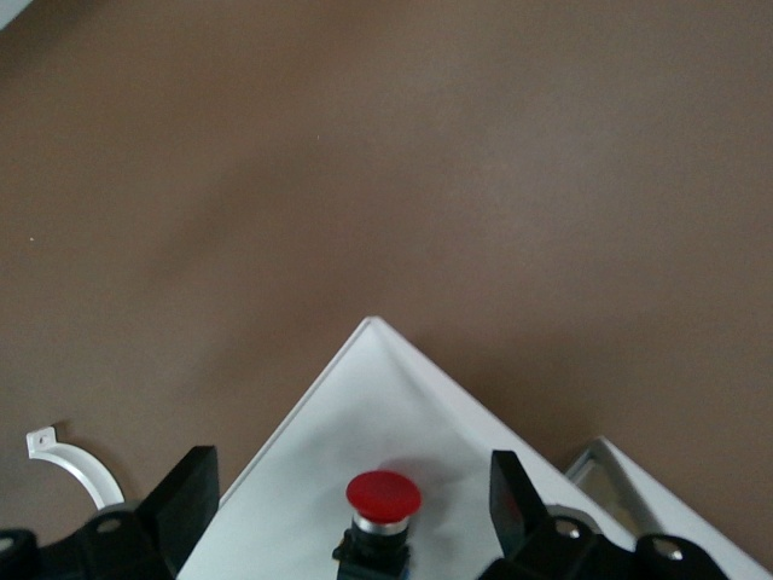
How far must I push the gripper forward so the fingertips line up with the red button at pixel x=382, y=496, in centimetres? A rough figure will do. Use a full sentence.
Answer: Projected onto the approach axis, the distance from the fingertips to the red button at pixel x=382, y=496 comes to 7 centimetres.
